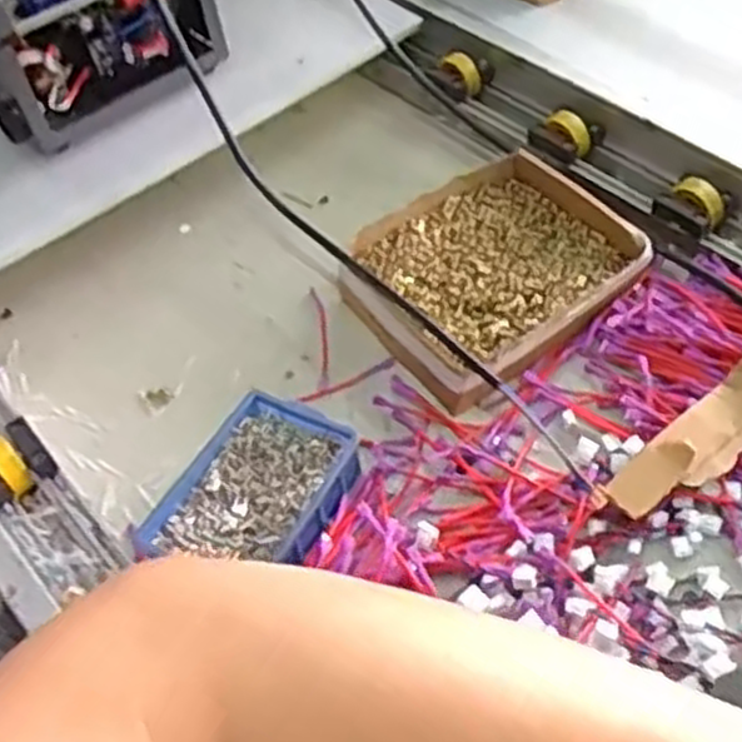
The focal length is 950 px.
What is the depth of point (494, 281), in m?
0.799
